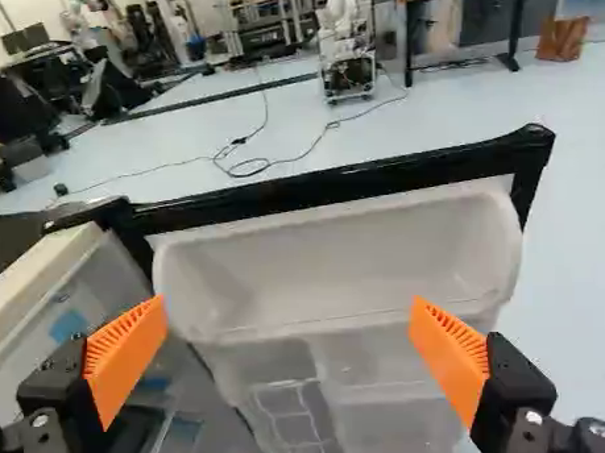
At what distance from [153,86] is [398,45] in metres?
4.011

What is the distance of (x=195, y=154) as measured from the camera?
2.749 metres

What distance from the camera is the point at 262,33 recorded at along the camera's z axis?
522.7 centimetres

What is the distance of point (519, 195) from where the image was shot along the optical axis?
339 mm

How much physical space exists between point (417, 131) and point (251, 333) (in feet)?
7.309

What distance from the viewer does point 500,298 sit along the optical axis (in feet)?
1.113

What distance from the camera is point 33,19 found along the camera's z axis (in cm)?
486.1

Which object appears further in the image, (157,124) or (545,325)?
(157,124)

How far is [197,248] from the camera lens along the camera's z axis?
36.2 cm

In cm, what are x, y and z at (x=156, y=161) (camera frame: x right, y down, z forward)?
(-132.9, -58.9, 281.4)

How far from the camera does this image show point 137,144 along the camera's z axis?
331.0cm

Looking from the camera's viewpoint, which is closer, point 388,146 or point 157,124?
point 388,146

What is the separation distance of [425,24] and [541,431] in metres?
3.840

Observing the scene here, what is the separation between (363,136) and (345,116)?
482 mm

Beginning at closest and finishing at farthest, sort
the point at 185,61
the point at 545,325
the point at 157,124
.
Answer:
1. the point at 545,325
2. the point at 157,124
3. the point at 185,61

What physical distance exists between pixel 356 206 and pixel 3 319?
0.334 m

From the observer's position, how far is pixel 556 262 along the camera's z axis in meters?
1.186

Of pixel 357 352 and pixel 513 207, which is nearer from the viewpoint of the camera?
pixel 513 207

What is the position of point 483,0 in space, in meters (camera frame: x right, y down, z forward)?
(1.633, -2.046, 2.919)

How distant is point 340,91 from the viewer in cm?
297.2

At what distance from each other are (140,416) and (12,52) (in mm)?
6681

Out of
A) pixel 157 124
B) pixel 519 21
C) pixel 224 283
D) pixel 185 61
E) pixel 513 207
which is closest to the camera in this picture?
pixel 513 207

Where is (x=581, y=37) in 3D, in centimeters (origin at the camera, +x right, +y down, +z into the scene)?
(229.9, -155.6, 264.2)
